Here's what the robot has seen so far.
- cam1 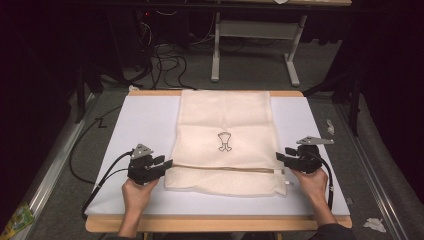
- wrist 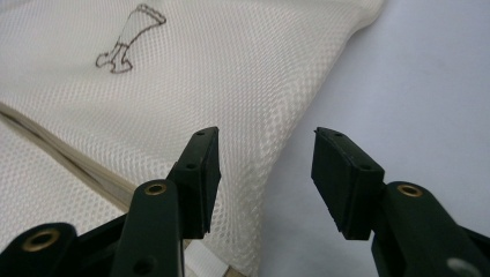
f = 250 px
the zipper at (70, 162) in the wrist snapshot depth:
7 in
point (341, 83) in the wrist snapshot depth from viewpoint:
7 in
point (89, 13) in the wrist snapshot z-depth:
11 in
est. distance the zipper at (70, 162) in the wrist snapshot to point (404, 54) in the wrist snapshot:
10 in
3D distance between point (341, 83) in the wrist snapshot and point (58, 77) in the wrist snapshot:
10 in
